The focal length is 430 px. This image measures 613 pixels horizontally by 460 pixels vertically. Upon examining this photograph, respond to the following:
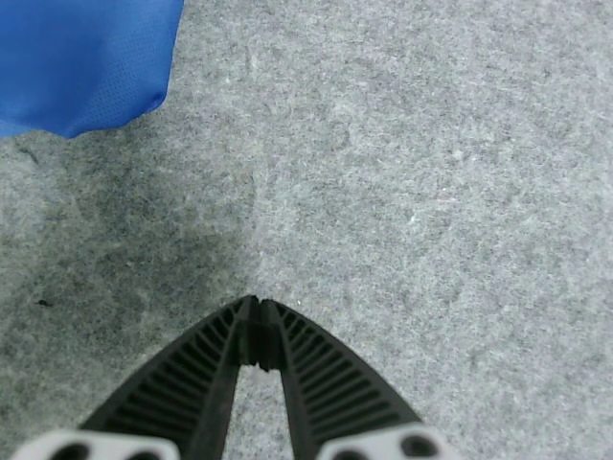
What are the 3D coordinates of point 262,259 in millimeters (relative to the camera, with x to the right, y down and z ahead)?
(-21, 12, 178)

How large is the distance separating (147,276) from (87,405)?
5.1cm

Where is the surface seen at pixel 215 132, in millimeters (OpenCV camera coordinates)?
(-43, -43, 191)

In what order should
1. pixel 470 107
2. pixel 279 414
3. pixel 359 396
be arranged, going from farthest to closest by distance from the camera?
pixel 470 107 → pixel 279 414 → pixel 359 396

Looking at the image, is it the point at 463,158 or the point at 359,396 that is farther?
the point at 463,158

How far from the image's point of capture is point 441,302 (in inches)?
7.12

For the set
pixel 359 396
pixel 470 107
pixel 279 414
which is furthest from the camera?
pixel 470 107

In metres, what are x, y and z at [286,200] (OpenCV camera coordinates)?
(-0.011, -0.013, 0.185)

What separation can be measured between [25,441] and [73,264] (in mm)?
66

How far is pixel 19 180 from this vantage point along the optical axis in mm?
180

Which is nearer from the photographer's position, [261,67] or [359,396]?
[359,396]

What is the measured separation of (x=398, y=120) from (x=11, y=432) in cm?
19.9

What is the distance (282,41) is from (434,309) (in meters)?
0.14

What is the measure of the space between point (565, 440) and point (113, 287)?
18.8 cm

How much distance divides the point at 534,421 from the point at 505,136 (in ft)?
0.41

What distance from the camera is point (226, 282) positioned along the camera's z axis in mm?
176

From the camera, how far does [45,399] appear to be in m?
0.16

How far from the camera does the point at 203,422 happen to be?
8.3 centimetres

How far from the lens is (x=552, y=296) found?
185 mm

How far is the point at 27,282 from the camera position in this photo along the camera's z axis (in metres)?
0.17

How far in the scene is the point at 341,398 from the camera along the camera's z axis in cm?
8.9

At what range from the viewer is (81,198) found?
0.18 metres
